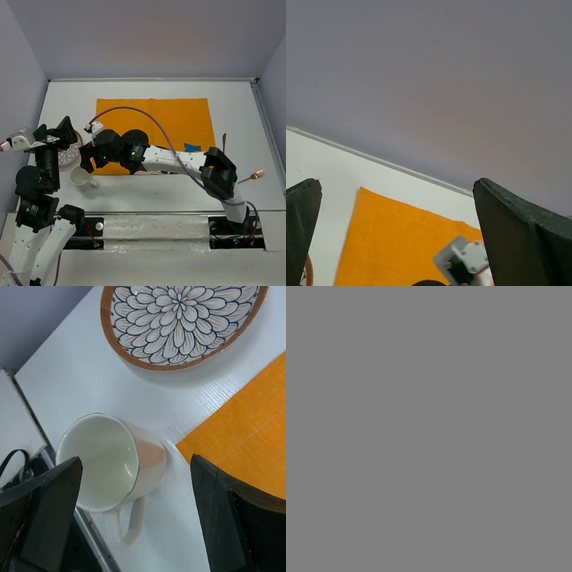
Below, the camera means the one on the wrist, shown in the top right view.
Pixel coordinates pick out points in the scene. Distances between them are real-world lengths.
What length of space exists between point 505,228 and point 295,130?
74.4 centimetres

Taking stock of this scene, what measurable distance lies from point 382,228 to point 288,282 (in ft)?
1.684

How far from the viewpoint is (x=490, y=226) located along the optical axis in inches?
4.94

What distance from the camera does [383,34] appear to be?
24.76 inches

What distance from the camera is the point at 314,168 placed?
65.1cm

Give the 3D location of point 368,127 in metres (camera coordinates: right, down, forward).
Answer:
(-0.168, -0.042, 0.758)

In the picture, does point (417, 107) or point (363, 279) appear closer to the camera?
point (363, 279)

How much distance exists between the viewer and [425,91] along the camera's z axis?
70.3cm

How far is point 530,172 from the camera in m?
0.840

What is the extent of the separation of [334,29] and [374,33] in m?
0.093

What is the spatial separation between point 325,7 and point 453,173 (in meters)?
0.547

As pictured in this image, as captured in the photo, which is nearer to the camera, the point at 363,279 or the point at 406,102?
the point at 363,279

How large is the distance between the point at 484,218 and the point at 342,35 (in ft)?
2.001

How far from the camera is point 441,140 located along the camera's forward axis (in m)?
0.781

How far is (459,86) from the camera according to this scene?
0.695m

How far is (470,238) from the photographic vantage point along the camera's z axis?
0.695 meters

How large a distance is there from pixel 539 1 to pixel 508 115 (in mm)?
262

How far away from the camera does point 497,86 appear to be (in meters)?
0.695

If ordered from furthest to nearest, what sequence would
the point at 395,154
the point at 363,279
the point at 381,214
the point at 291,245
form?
the point at 395,154, the point at 381,214, the point at 363,279, the point at 291,245

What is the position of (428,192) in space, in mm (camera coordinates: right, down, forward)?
(-4, 138, 773)

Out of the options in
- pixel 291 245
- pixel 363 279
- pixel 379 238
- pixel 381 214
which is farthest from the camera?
pixel 381 214

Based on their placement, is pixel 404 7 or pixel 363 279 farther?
pixel 404 7

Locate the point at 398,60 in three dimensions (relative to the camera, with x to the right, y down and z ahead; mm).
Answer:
(-74, -194, 660)
